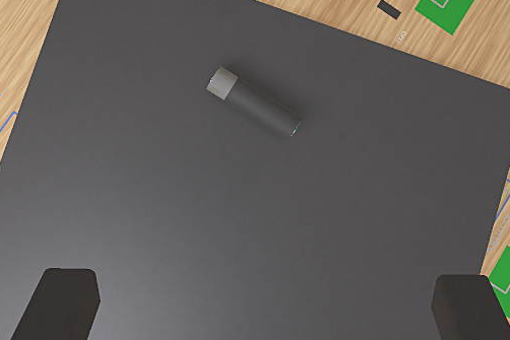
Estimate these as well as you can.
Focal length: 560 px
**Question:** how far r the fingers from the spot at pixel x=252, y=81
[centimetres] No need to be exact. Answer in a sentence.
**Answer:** The spot at pixel x=252, y=81 sits 29 cm from the gripper's fingertips.

